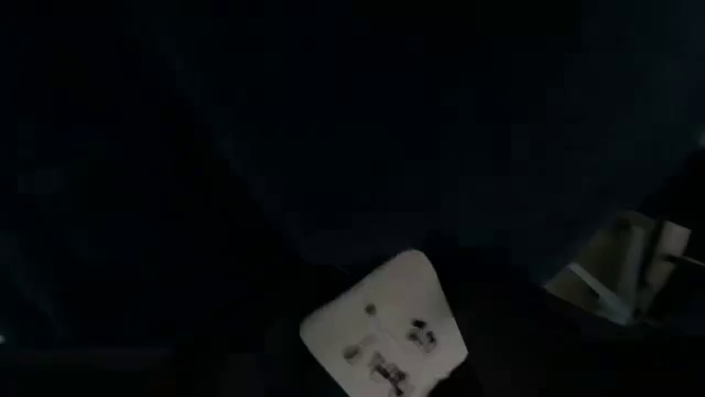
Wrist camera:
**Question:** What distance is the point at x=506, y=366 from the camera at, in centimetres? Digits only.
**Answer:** 7.3

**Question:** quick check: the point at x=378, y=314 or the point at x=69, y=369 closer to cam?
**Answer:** point at x=69, y=369

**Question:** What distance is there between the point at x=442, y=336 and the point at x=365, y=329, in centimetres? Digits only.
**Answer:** 2.1

